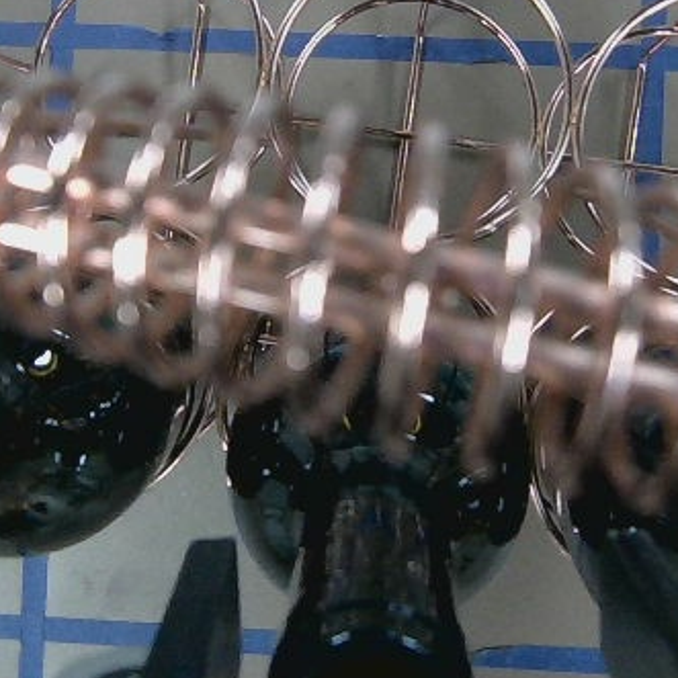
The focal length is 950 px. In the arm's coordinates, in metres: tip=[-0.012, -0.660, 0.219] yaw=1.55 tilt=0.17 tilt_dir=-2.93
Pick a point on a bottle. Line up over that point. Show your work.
Bottle: at (379, 539)
Where the gripper would land: (418, 583)
Offset right in the picture ≈ -0.006 m
Offset up in the picture ≈ 0.010 m
Picture right, in the arm's axes = (cos(yaw), sin(yaw)) = (cos(1.55), sin(1.55)) = (0.021, 1.000)
Picture up, in the arm's axes = (-sin(yaw), cos(yaw)) = (-1.000, 0.021)
Move = offset right · picture right + offset up · picture up = -0.006 · (0.021, 1.000) + 0.010 · (-1.000, 0.021) = (-0.010, -0.006) m
New position = tip + move = (-0.012, -0.660) + (-0.010, -0.006) = (-0.022, -0.666) m
Length of the move = √((-0.010)² + (-0.006)²) = 0.012 m
Lined up already (within 0.02 m)? 0.012 < 0.02, so yes
